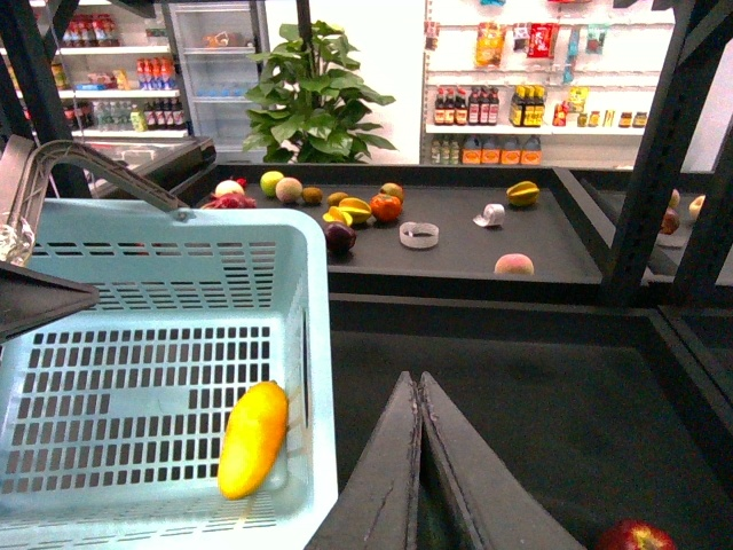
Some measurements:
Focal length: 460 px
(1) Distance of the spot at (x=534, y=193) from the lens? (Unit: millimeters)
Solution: Looks like 1232 millimeters.
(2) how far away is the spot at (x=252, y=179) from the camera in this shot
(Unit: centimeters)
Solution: Somewhere near 147.5 centimeters.
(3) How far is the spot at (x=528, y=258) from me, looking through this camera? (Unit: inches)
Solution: Maybe 37.5 inches.
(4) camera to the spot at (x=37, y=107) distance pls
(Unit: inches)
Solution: I'd say 29.5 inches.
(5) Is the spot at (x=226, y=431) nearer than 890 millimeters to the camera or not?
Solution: Yes
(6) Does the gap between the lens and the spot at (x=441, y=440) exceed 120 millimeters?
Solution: No
